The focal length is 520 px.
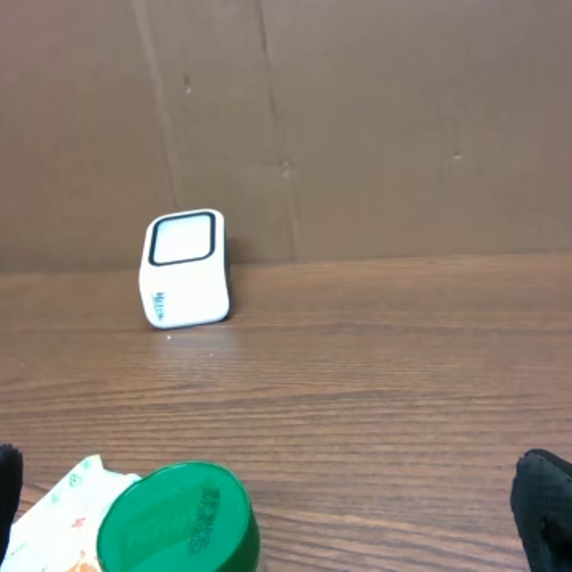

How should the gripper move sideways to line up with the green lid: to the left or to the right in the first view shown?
left

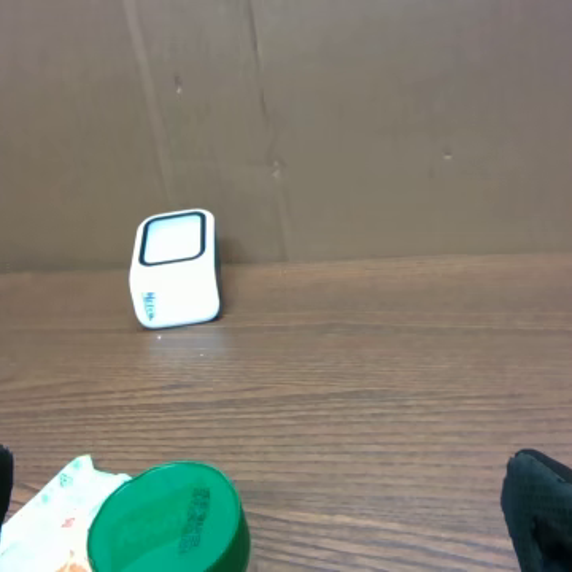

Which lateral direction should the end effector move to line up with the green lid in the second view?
left

